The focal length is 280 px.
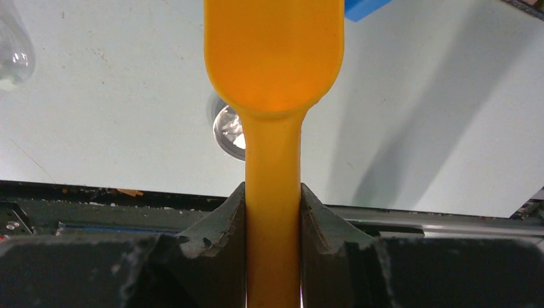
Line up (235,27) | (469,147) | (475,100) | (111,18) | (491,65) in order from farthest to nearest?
(469,147) → (475,100) → (491,65) → (111,18) → (235,27)

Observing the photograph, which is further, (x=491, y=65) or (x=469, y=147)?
(x=469, y=147)

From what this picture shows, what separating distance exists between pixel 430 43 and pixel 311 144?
0.15 meters

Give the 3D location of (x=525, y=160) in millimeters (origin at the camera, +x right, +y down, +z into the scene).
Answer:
(324, 8, 352)

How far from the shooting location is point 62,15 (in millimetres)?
234

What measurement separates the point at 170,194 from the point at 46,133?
16.1 centimetres

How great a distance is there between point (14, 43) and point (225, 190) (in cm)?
26.1

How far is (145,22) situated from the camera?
23.9 centimetres

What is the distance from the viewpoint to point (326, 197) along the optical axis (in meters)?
0.39

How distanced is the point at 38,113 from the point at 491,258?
0.39m

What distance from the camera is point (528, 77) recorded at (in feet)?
0.91

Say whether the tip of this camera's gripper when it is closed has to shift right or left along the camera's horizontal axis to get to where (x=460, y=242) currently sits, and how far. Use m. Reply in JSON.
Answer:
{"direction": "right", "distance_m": 0.024}

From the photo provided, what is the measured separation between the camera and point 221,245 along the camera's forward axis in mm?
71

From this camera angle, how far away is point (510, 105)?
0.30 metres

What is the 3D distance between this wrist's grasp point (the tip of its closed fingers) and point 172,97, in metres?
0.19

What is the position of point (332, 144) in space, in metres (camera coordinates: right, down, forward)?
(0.070, -0.012, 0.331)

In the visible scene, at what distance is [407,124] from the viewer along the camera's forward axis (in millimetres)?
313

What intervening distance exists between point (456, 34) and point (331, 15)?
21.0 cm

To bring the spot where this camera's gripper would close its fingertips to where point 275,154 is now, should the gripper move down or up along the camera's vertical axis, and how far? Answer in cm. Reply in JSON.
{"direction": "up", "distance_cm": 1.8}

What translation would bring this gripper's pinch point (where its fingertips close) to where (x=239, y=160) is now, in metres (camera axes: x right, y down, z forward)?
(-0.043, -0.010, 0.196)

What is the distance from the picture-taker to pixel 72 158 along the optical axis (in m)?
0.34

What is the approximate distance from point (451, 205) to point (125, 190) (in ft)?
1.57

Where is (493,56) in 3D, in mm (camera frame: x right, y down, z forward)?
(211, -94, 263)

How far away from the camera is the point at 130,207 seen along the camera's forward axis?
39.8 centimetres

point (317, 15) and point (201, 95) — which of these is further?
point (201, 95)

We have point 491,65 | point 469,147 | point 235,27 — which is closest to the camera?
point 235,27

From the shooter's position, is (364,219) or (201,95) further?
(364,219)
